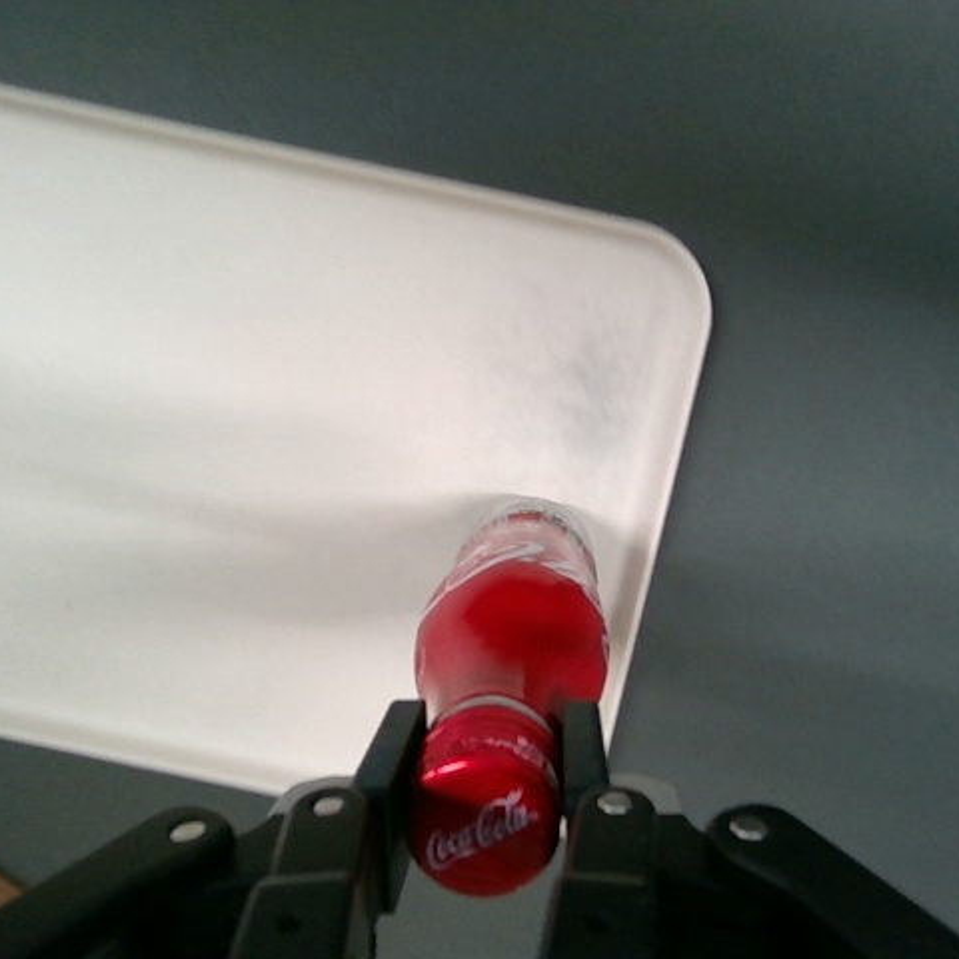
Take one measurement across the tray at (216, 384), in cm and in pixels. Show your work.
Actual size ≈ 27.3 cm
Opposite edges: (172, 769), (304, 152)
Size in pixels = √((304 − 172)² + (769 − 152)²) = 631 px
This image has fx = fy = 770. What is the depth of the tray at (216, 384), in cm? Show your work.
Depth = focal length × actual size / size in pixels = 770 × 27.3 / 631 = 33.3 cm
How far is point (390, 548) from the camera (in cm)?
32.8
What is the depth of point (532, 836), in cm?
12.1
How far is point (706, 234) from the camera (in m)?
0.308
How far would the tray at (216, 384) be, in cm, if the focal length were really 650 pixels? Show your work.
Depth = focal length × actual size / size in pixels = 650 × 27.3 / 631 = 28.1 cm
